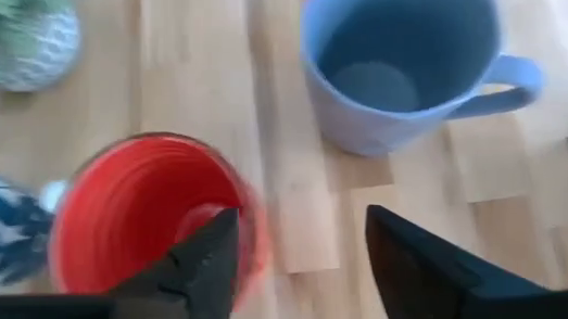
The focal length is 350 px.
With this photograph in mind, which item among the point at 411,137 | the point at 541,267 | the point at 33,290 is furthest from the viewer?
the point at 33,290

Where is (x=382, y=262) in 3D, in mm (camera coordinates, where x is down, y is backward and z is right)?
(27, -92, 26)

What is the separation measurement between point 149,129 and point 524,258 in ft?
0.88

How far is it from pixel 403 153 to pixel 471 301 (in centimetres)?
19.4

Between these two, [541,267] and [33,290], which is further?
[33,290]

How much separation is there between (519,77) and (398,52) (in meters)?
0.08

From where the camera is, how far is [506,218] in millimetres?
229

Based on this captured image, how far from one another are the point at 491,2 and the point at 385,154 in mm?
110

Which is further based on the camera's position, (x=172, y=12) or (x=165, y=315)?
(x=172, y=12)

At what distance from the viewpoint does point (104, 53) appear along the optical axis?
283mm

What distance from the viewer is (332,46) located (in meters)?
0.22

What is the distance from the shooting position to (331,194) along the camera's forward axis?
24.2 centimetres

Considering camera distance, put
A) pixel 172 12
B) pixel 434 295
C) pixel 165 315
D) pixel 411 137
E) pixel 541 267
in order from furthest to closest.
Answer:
pixel 172 12 > pixel 541 267 > pixel 411 137 > pixel 434 295 > pixel 165 315

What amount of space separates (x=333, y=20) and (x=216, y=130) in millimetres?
115

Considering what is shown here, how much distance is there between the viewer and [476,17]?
6.55 inches

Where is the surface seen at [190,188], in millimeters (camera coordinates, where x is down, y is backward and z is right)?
(17, -208, -56)

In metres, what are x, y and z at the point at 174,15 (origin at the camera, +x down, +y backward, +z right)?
(-0.119, -0.286, -0.091)

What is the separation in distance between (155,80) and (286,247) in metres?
0.16

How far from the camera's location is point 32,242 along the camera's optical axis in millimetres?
218

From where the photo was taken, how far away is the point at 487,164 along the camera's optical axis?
238mm

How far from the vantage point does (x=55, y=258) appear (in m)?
0.14

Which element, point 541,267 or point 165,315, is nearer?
point 165,315

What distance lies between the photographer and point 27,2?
20.6cm
